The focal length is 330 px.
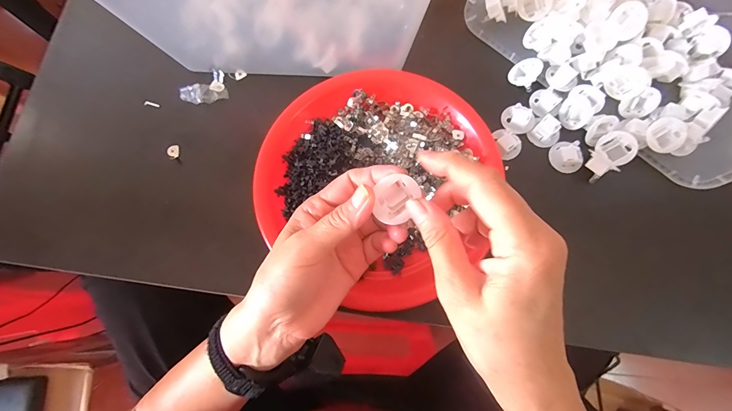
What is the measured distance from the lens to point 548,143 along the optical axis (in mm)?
340

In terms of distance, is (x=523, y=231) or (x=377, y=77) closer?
(x=523, y=231)

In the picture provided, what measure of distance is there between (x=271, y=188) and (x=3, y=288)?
1.025m

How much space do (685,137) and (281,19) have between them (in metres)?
0.421

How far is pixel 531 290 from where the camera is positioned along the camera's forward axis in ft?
0.525

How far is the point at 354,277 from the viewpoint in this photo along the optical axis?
255 millimetres

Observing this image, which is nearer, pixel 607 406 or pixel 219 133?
pixel 219 133

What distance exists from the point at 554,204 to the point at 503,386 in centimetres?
61.9

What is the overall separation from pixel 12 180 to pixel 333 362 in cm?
38.2

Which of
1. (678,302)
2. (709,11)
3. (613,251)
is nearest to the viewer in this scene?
(709,11)

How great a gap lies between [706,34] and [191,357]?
593mm

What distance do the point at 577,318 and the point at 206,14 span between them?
29.43 inches

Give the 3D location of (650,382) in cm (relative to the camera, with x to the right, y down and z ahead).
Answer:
(85.9, 53.5, 99.9)

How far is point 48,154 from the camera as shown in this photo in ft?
1.171

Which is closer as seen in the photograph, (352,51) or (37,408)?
(352,51)

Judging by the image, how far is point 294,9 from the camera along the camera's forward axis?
36.1 cm

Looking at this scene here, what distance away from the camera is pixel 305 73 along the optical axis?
14.25 inches

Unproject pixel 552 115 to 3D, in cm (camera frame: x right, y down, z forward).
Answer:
(19.7, -9.5, 34.9)

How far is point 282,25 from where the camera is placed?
36.4 cm

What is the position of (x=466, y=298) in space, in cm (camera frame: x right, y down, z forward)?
(5.3, 4.9, 17.5)

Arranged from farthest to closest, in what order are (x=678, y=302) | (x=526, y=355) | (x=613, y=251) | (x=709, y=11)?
(x=613, y=251)
(x=678, y=302)
(x=709, y=11)
(x=526, y=355)

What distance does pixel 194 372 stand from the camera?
0.279 m

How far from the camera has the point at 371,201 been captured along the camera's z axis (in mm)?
201
